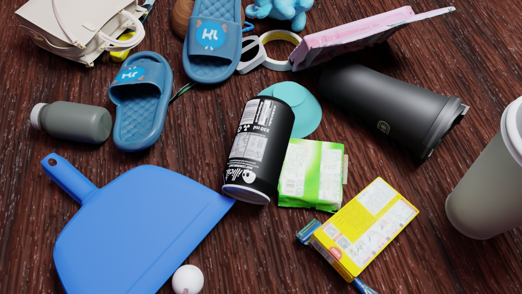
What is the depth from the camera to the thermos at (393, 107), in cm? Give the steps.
Edges: (331, 65), (442, 140)
Real size parallel to the image plane ~ 21.7 cm
Apparent size = sqrt((442 - 331)**2 + (140 - 65)**2) = 134 px
Focal length ~ 370 px
Depth = focal length * real size / apparent size = 370 * 21.7 / 134 = 59.9 cm
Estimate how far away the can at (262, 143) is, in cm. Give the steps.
Edges: (273, 97), (245, 202)
Real size parallel to the image plane ~ 16.0 cm
Apparent size = sqrt((273 - 245)**2 + (202 - 97)**2) = 109 px
Depth = focal length * real size / apparent size = 370 * 16.0 / 109 = 54.3 cm
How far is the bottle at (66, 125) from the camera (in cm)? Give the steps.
Edges: (30, 114), (111, 127)
Real size parallel to the image plane ~ 13.0 cm
Apparent size = sqrt((111 - 30)**2 + (127 - 114)**2) = 82 px
Depth = focal length * real size / apparent size = 370 * 13.0 / 82 = 58.7 cm
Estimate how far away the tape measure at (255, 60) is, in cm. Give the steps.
Edges: (246, 36), (246, 73)
Real size parallel to the image plane ~ 6.8 cm
Apparent size = 73 - 36 = 37 px
Depth = focal length * real size / apparent size = 370 * 6.8 / 37 = 68.0 cm
